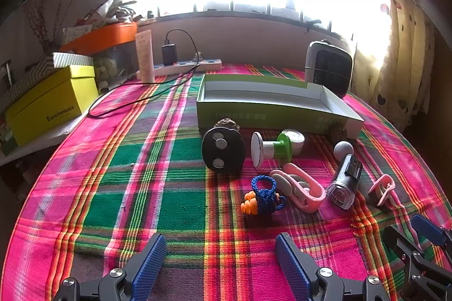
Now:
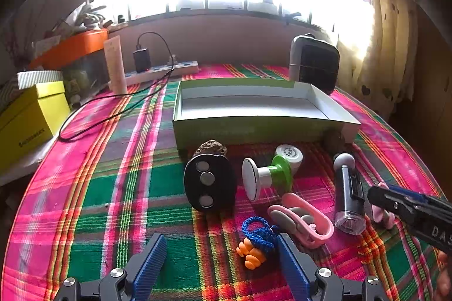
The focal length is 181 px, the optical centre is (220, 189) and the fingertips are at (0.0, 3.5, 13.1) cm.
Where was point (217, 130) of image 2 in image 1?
[233, 114]
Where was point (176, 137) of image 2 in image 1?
[198, 117]
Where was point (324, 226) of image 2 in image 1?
[317, 191]
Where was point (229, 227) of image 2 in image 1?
[235, 186]
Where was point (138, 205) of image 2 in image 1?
[160, 165]
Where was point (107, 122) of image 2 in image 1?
[136, 104]
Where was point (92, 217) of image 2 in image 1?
[117, 173]
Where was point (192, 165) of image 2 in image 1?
[209, 134]
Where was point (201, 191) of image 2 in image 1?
[215, 155]
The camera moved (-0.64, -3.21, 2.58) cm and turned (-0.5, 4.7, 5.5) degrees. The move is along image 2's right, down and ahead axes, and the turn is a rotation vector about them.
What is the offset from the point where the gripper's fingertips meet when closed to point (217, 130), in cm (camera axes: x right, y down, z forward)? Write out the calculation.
Match in image 1: (233, 114)
Lens distortion: too large to triangulate
Depth ≈ 17.2 cm
Right of the camera ≈ -0.3 cm
Down from the camera ≈ -5.8 cm
Offset = (right, down, depth) − fingertips = (-0.3, -5.8, 17.2) − (0.0, 3.5, 13.1) = (-0.3, -9.3, 4.1) cm
Would the fingertips close on that exact spot? no
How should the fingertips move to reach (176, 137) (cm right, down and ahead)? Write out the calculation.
Match in image 1: (198, 117)
Lens distortion: too large to triangulate
Depth ≈ 17.1 cm
Right of the camera ≈ -4.4 cm
Down from the camera ≈ -5.1 cm
Offset = (right, down, depth) − fingertips = (-4.4, -5.1, 17.1) − (0.0, 3.5, 13.1) = (-4.4, -8.6, 4.0) cm
Would the fingertips close on that exact spot? no
